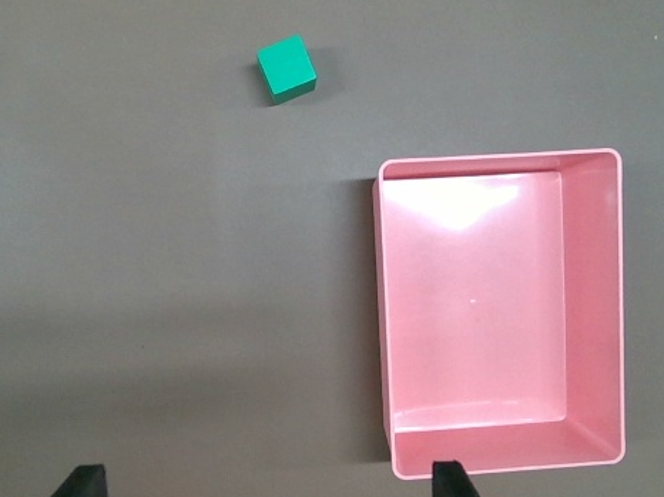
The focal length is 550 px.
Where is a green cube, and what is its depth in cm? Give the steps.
Pixel: (289, 74)
Endpoints: (277, 43), (298, 96)
Apparent size = sqrt((298 - 277)^2 + (96 - 43)^2) = 57 px
Real size: about 5.8 cm
Depth = focal length * real size / apparent size = 550 * 5.8 / 57 = 56.0 cm
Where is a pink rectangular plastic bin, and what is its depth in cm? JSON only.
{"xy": [500, 247], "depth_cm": 63.8}
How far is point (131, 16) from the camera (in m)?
0.604
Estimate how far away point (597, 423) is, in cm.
60.5
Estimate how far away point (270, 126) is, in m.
0.620
